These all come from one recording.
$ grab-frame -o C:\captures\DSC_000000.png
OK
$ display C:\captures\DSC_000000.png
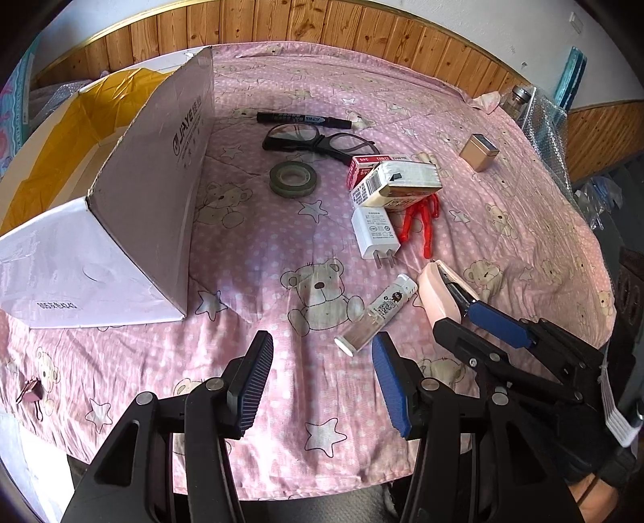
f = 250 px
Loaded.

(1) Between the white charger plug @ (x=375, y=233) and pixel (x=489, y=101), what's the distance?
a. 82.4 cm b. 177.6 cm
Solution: a
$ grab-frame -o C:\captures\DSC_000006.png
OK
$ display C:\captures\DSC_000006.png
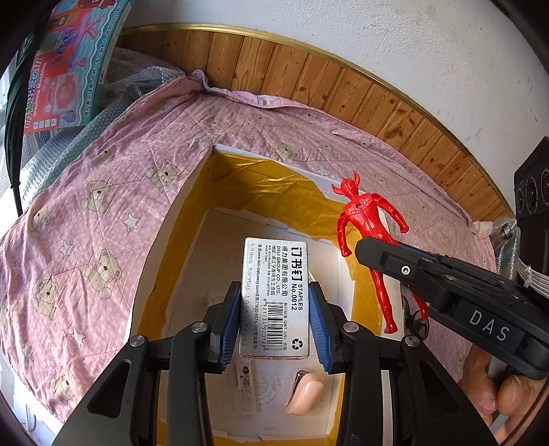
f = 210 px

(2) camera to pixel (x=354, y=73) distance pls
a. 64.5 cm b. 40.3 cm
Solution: b
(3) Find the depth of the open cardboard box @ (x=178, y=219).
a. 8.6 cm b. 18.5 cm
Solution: b
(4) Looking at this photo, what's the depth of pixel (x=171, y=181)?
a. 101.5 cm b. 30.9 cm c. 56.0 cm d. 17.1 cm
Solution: b
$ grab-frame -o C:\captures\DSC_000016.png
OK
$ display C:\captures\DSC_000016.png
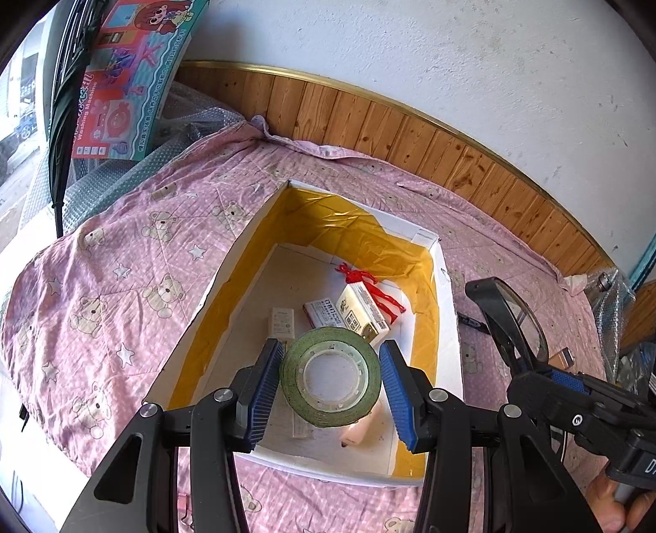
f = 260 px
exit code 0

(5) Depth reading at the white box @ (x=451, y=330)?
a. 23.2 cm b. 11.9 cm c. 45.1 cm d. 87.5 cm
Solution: a
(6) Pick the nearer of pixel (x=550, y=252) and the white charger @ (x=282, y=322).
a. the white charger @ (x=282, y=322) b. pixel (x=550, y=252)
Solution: a
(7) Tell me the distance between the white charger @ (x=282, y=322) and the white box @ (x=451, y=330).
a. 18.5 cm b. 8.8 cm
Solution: a
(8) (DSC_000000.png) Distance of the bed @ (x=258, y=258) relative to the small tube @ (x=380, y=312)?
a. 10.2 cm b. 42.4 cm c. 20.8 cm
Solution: a
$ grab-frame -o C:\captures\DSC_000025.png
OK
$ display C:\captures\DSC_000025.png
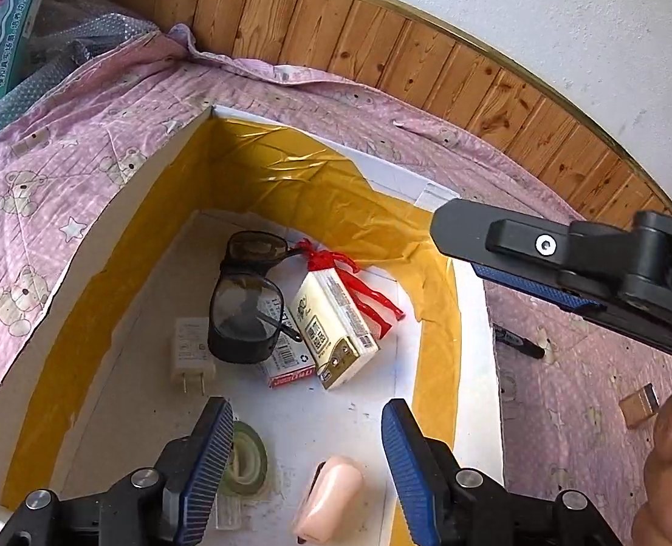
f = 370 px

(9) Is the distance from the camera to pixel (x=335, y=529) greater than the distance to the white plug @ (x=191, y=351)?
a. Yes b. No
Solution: b
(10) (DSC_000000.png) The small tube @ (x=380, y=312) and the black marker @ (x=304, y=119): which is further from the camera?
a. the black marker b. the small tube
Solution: a
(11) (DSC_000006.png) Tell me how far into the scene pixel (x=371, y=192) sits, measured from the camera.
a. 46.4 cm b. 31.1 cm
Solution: a
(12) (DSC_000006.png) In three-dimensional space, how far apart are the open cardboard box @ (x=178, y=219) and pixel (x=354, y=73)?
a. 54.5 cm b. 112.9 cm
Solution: a
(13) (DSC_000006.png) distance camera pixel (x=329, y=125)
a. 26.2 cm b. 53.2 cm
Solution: b
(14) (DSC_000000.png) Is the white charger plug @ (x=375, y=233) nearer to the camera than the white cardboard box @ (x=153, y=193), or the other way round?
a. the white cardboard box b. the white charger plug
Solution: a
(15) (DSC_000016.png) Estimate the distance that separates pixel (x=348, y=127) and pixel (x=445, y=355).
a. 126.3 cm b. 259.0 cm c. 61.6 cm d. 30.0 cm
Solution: c
